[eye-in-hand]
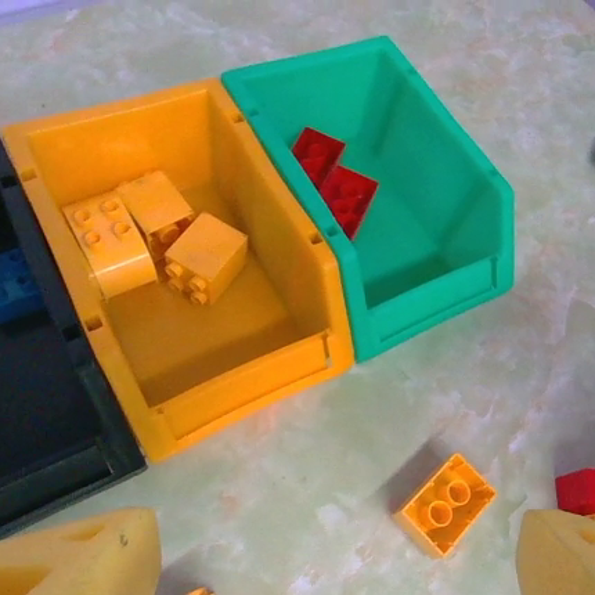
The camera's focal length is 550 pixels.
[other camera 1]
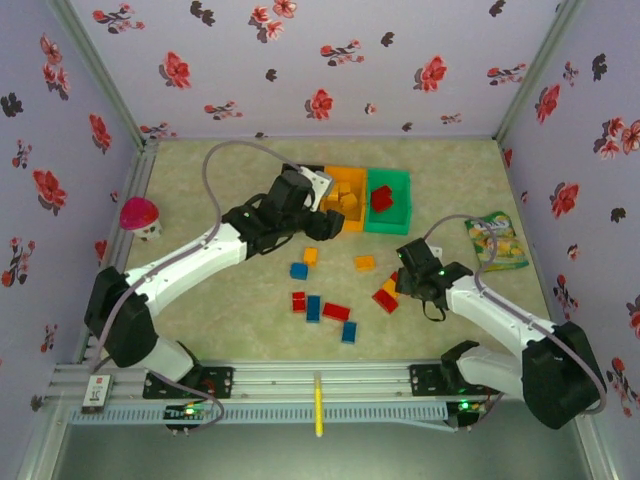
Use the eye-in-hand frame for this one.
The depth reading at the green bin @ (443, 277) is 32.4 cm.
